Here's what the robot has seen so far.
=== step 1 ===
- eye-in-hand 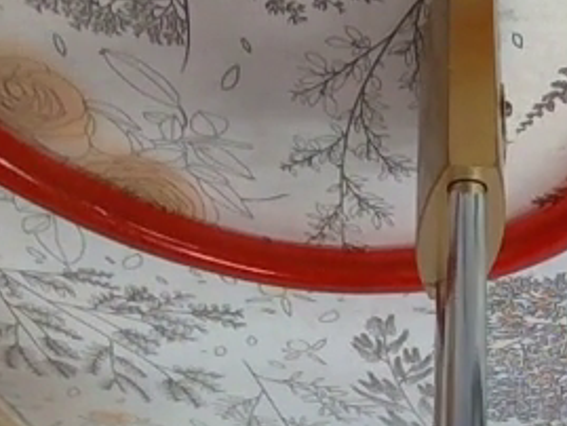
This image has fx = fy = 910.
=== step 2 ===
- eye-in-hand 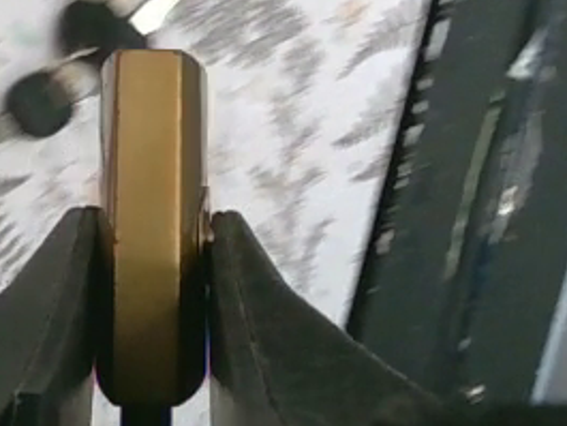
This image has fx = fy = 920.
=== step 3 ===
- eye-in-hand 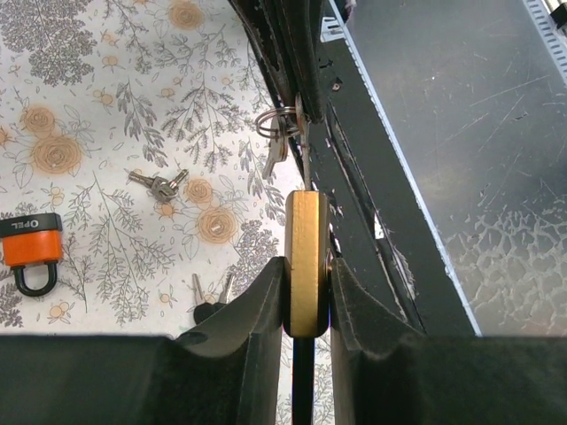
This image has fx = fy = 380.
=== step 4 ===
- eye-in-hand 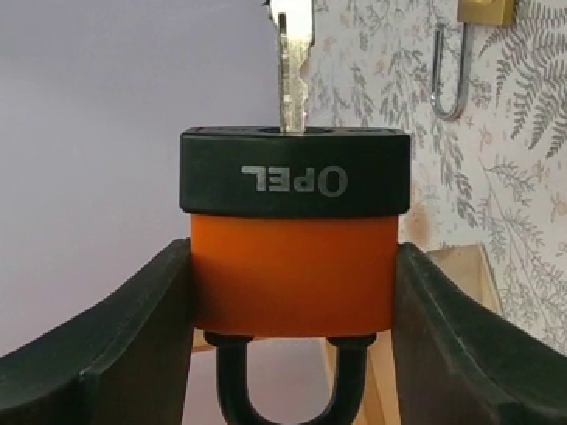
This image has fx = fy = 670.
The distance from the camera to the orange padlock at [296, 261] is 13 cm.
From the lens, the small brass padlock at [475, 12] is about 49 cm away.
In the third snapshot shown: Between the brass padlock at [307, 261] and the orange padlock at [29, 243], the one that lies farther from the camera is the orange padlock.
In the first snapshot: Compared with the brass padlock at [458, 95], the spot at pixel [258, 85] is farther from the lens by 6 cm.
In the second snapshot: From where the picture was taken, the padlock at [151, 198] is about 12 cm away.
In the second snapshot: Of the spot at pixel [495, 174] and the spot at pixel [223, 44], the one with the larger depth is the spot at pixel [495, 174].
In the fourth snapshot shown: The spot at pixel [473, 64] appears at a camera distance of 52 cm.
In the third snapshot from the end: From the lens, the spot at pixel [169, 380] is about 12 cm away.
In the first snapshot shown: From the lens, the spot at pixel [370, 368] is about 32 cm away.
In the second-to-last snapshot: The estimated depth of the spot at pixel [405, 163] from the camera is 47 cm.
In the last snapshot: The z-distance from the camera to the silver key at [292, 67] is 13 cm.
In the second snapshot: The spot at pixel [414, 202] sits 42 cm from the camera.
